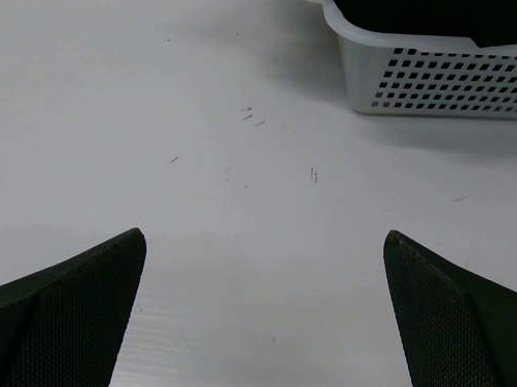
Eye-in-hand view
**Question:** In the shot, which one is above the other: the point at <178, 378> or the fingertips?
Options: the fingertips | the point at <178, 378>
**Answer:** the fingertips

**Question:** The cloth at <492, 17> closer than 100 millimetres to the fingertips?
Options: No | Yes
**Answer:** No

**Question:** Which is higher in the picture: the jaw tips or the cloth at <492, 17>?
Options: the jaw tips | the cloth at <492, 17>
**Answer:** the cloth at <492, 17>

